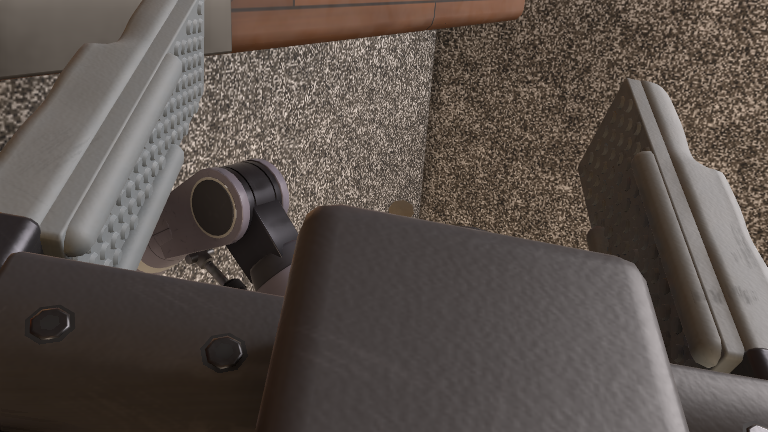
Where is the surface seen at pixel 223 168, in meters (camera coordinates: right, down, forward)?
(-0.220, -0.065, 0.901)

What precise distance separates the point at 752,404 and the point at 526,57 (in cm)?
206.1

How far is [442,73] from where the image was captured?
2201 millimetres

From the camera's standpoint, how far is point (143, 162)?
0.119 meters

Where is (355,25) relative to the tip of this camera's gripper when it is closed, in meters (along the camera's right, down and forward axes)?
(-0.029, -0.123, 0.378)

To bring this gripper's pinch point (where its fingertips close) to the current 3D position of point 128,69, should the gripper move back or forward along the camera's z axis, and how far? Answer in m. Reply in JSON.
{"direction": "back", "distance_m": 0.041}

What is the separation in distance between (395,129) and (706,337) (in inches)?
79.71

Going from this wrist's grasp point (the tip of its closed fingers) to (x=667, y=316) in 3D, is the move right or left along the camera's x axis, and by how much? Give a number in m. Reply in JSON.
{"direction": "right", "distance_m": 0.043}

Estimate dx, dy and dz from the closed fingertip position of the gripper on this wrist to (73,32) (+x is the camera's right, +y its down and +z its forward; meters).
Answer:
(-0.156, -0.058, 0.164)

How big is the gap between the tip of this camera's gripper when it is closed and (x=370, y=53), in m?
1.768

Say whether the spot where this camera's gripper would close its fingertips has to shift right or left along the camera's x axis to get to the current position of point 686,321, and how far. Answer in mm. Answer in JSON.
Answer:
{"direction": "right", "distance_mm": 42}

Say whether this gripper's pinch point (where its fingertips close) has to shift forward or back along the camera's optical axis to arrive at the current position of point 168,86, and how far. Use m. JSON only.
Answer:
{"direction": "back", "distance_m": 0.038}

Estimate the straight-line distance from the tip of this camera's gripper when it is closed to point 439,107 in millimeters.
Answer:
2123

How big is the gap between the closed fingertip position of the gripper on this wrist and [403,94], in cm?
196.8

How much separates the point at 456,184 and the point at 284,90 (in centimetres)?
87.9

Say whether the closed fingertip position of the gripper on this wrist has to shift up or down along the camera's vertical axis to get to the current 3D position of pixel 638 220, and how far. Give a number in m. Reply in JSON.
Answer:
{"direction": "down", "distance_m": 0.032}

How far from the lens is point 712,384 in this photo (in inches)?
3.11

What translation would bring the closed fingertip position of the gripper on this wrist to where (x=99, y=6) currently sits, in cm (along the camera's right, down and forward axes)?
(-14.7, -7.3, 17.2)

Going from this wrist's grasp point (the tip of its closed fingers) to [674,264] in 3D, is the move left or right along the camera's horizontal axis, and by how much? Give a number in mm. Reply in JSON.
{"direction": "right", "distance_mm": 43}

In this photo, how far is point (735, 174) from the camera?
5.959ft
